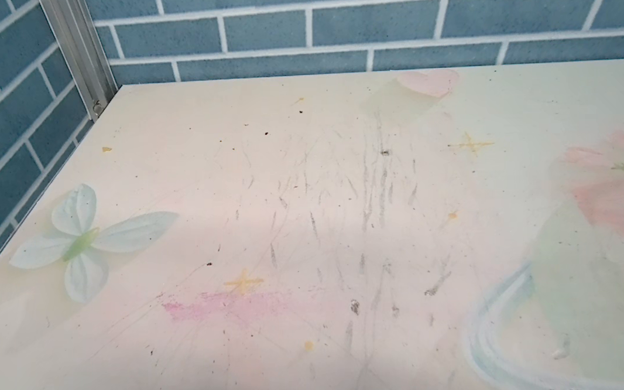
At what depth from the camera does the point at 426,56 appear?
16.33 inches

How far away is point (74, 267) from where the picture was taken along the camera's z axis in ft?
0.765

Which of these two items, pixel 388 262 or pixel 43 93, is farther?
pixel 43 93

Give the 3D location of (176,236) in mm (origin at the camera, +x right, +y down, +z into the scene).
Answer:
(-92, 27, 252)

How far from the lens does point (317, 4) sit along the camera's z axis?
1.251 ft

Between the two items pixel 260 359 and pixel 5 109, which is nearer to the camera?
pixel 260 359

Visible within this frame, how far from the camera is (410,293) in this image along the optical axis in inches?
8.70

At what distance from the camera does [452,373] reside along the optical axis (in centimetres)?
19.0

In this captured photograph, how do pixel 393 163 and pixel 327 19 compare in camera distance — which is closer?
pixel 393 163

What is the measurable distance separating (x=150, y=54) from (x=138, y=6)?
0.047 meters

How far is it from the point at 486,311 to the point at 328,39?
0.282m

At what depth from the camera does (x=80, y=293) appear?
22.0 centimetres

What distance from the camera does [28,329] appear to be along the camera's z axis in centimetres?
20.2

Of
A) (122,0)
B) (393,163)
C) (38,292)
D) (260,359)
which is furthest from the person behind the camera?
(122,0)

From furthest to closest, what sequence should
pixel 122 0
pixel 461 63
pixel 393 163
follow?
pixel 461 63, pixel 122 0, pixel 393 163

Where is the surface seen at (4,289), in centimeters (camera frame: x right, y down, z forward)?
(-19.6, 5.6, 21.9)

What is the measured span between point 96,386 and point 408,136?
0.267m

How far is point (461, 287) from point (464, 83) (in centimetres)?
21.0

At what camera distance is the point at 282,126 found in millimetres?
340

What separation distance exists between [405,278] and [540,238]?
8.4cm

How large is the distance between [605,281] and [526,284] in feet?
0.127

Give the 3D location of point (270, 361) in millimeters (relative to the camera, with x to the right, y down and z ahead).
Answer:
(-22, 78, 191)

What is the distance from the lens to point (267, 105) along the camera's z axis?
0.366 m
